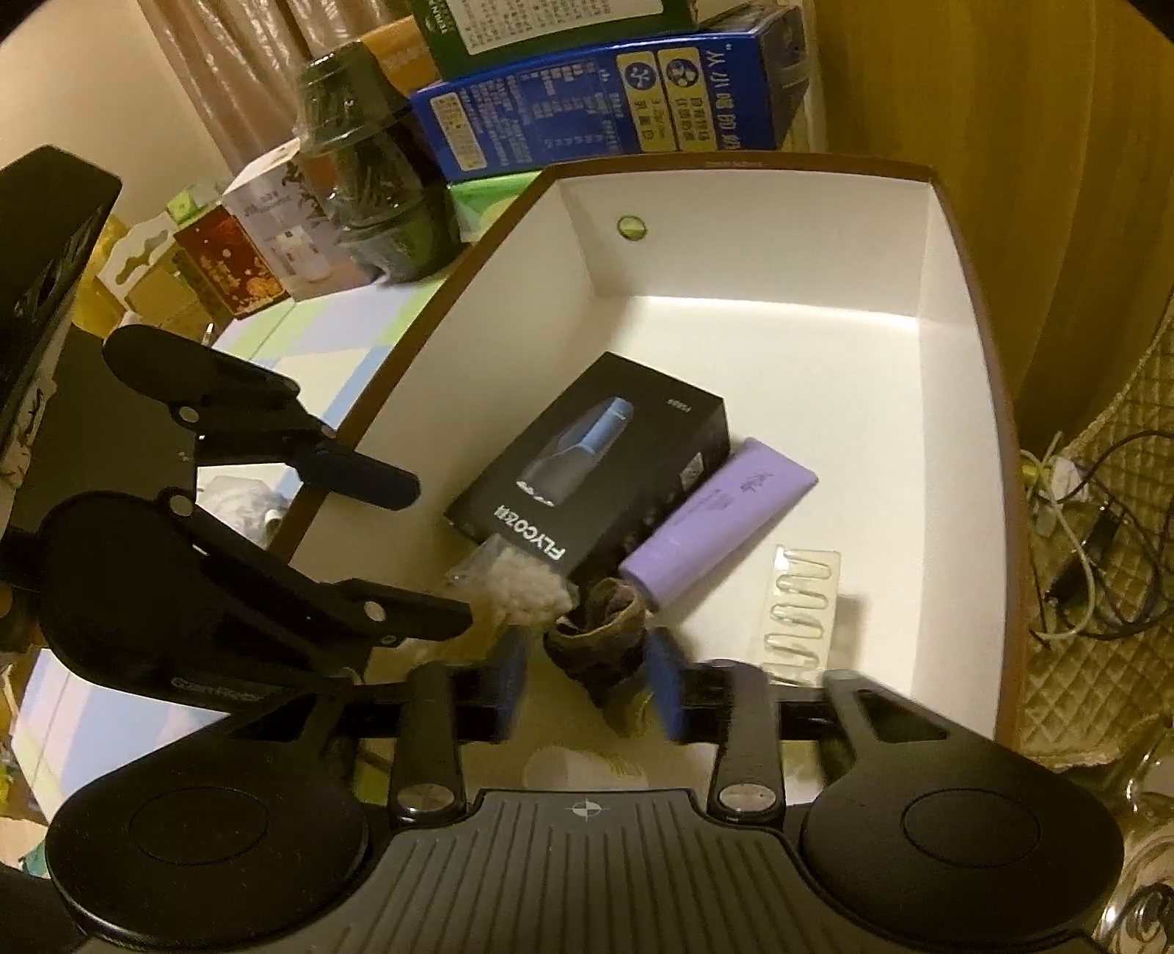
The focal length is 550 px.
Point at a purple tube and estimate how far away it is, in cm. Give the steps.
Position in the image: (756, 485)
Endpoints: (690, 497), (737, 546)
Size in the image = √((737 − 690)² + (546 − 497)²) = 68 px
Physical size ≈ 3.2 cm
Distance = focal length × physical size ÷ size in the image = 550 × 3.2 ÷ 68 = 25.9 cm
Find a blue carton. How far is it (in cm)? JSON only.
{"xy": [727, 84], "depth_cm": 25.1}
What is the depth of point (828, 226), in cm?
27.9
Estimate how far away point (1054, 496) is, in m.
0.475
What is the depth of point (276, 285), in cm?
58.1
